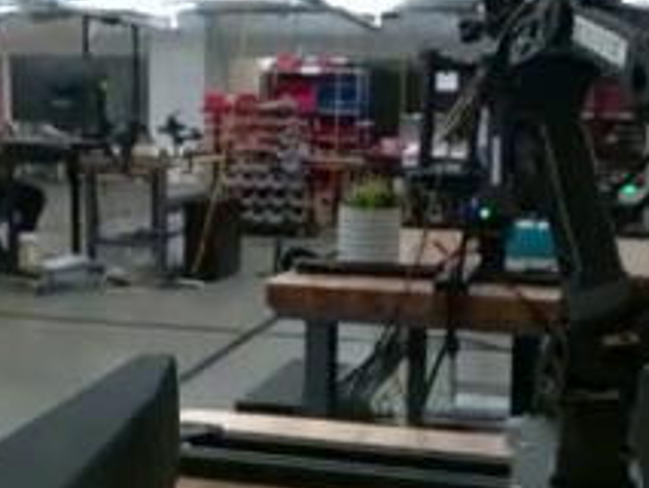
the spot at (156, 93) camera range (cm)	531
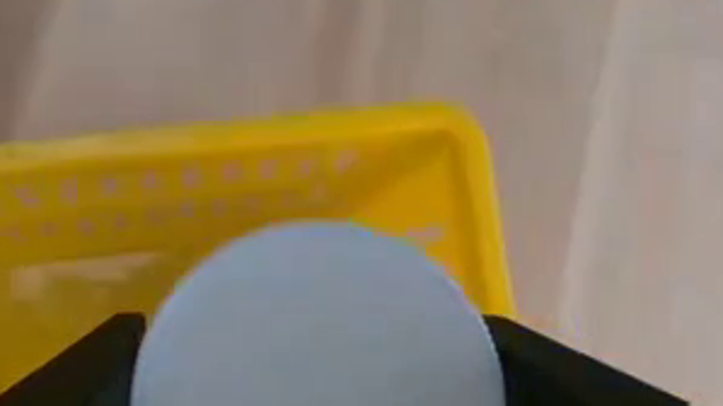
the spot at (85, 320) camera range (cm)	16
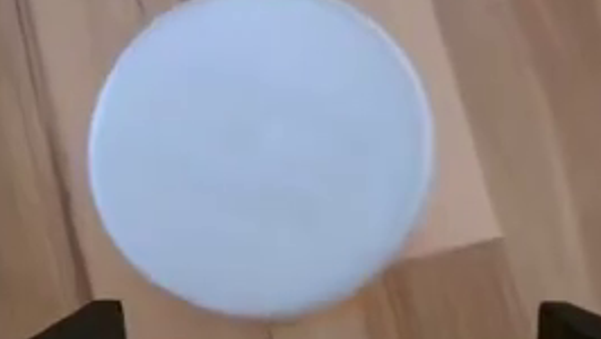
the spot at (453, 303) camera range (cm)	15
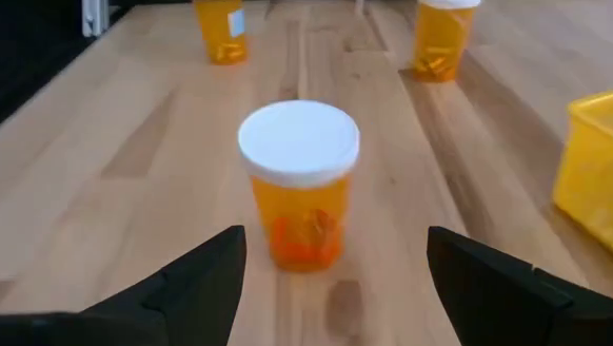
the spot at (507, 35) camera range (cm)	36
